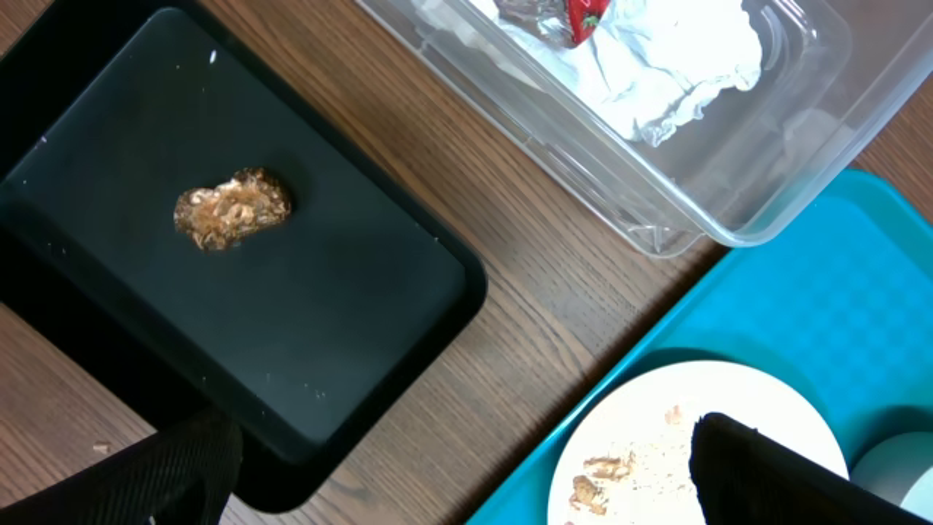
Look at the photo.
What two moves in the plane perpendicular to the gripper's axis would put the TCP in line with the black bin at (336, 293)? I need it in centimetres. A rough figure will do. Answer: The gripper should go 8 cm to the left and 8 cm down.
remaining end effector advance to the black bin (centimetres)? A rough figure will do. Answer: 19 cm from the fingertips.
